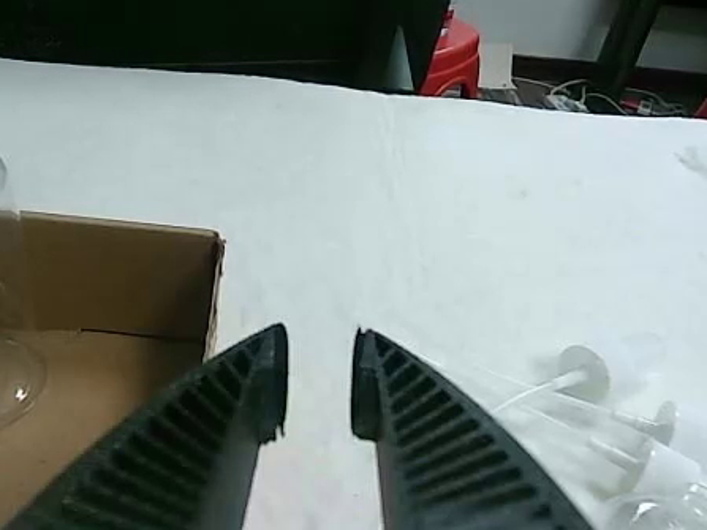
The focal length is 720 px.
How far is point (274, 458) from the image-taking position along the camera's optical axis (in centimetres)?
27.6

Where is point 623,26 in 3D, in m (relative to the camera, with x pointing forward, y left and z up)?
(1.715, -0.636, 0.564)

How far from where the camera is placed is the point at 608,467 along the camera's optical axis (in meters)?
0.286

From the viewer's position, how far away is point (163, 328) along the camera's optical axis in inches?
12.01

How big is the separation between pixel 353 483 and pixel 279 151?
0.749ft

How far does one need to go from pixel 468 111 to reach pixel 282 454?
30.0 cm

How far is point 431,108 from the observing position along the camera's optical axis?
49.2cm

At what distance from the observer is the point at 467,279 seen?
0.363 meters

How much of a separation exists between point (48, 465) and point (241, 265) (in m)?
0.131

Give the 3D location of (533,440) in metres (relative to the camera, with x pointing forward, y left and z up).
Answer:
(0.292, -0.071, -0.070)

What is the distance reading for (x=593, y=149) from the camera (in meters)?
0.470

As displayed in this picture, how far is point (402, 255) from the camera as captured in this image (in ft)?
1.220

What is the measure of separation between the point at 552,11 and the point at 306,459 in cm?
172.1

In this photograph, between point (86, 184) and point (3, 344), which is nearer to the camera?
point (3, 344)

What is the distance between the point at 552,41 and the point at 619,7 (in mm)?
168

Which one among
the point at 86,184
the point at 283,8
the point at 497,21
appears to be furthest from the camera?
the point at 497,21

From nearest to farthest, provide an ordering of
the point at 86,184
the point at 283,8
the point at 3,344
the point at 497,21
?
the point at 3,344 < the point at 86,184 < the point at 283,8 < the point at 497,21

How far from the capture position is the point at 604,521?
0.881ft

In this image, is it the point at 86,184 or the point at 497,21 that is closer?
the point at 86,184

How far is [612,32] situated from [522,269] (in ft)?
5.203

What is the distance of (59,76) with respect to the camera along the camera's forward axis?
0.480 metres

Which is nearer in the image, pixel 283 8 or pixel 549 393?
pixel 549 393

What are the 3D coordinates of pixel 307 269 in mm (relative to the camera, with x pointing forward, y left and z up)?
(357, 23, -2)
